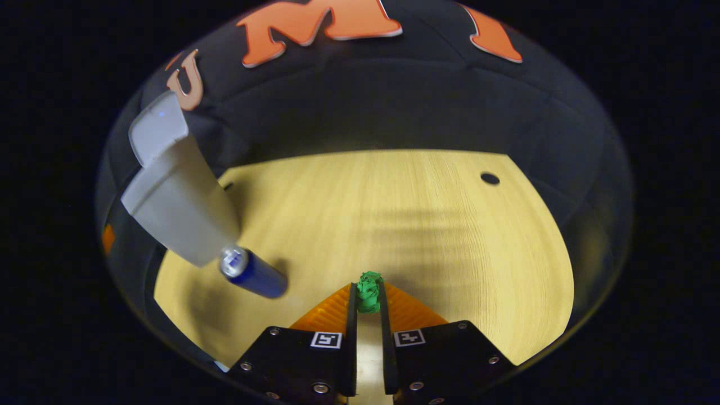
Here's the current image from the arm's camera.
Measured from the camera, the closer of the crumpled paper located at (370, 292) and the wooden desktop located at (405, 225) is the crumpled paper.
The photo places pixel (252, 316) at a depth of 22.3 cm.
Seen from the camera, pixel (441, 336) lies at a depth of 5.8 cm.
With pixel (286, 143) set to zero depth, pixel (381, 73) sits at -18.8 cm.
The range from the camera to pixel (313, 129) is 38.5 cm.
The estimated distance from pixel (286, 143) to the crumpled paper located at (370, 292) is 45.2 cm.
